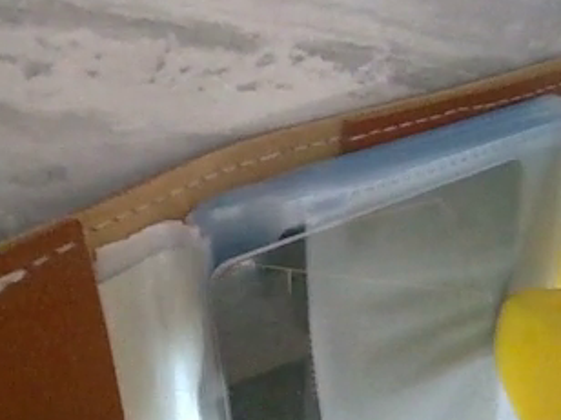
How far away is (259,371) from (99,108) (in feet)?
0.130

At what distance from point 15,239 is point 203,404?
3.3 centimetres

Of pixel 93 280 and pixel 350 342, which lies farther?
pixel 350 342

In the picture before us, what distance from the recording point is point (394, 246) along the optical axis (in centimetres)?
10.1

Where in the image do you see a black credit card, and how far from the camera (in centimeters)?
(270,415), 9.7 centimeters

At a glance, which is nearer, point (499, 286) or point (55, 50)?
point (55, 50)

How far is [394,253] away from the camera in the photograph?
10.2 centimetres

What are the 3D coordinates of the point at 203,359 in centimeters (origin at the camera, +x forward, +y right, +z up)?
(9.1, -1.0, -1.9)

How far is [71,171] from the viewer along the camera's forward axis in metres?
0.084

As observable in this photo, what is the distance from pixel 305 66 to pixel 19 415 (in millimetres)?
58

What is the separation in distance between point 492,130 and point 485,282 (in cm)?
2.5

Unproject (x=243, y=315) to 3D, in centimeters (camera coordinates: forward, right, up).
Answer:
(9.0, -0.5, -1.3)

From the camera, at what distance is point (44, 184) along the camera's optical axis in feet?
0.271

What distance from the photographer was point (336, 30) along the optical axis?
10.0 cm

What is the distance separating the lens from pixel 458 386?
0.397 ft

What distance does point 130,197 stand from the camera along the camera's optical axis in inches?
3.45

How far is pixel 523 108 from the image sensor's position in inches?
4.68
